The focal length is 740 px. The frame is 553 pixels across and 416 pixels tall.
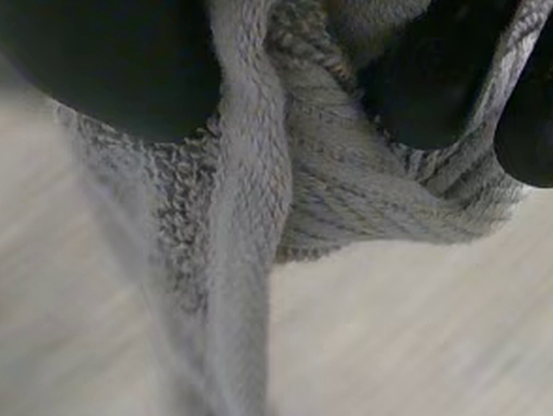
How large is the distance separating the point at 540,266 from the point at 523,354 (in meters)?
0.065

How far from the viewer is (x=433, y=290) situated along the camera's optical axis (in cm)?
54.3

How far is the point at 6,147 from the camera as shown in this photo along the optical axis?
2.007ft

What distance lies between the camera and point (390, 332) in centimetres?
54.0

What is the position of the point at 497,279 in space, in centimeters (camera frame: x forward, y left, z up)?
(53.8, -16.2, -5.2)

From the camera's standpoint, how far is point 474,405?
522mm

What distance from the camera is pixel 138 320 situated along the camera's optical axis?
1.858ft

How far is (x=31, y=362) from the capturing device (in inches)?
22.45

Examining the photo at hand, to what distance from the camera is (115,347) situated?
0.564 metres

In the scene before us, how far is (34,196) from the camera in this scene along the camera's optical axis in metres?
0.599

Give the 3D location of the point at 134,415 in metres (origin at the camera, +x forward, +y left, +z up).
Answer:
(0.552, 0.102, -0.149)

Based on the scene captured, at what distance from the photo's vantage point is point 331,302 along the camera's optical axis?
55.1 centimetres

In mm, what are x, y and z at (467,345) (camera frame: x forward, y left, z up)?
(531, -138, -98)
